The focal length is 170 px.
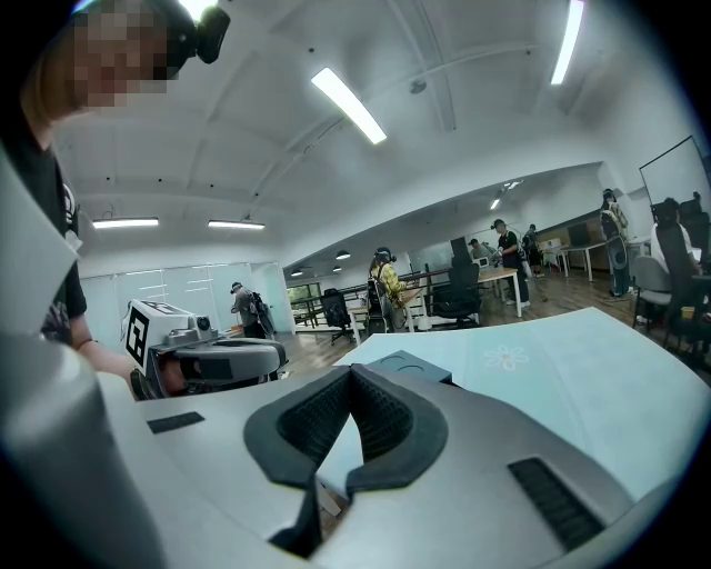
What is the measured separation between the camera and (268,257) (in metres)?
4.837

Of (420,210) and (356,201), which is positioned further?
(356,201)

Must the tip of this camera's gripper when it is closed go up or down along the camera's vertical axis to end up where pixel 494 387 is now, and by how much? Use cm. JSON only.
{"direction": "down", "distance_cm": 22.7}

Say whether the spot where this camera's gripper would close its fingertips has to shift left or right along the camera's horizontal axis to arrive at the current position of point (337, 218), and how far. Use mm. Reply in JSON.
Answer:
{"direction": "left", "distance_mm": 348}

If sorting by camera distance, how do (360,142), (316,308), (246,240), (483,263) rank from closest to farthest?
(360,142)
(483,263)
(246,240)
(316,308)

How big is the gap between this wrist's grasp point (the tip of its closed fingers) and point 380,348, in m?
0.777

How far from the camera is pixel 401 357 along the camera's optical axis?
1.767ft

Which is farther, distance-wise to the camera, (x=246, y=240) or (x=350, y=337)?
(x=246, y=240)

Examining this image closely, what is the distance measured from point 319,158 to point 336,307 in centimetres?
306.9

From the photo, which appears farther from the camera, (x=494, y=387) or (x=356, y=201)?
(x=356, y=201)

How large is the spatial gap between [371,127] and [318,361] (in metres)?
3.480

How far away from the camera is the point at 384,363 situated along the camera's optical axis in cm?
52.5

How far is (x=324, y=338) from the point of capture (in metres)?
4.007

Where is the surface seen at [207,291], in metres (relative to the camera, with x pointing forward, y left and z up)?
(3.267, 3.458, -0.247)

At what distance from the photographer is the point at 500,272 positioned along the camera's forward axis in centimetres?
220.5

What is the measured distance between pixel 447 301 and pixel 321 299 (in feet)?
8.408

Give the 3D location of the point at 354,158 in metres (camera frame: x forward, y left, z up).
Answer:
(3.039, -0.057, 2.565)

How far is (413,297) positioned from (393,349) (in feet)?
5.706

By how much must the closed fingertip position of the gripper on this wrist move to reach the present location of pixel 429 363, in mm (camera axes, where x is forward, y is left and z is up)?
(342, -238, -195)

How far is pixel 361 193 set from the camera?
3.345 m

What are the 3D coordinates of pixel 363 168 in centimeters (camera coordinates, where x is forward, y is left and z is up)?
(317.0, -24.6, 240.5)

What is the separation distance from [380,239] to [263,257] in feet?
14.063

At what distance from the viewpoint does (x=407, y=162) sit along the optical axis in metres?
2.711

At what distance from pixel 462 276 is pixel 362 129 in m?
2.319

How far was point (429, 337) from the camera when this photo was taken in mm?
760

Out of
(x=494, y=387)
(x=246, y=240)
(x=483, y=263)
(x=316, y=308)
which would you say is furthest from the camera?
(x=316, y=308)

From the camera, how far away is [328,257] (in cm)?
620.5
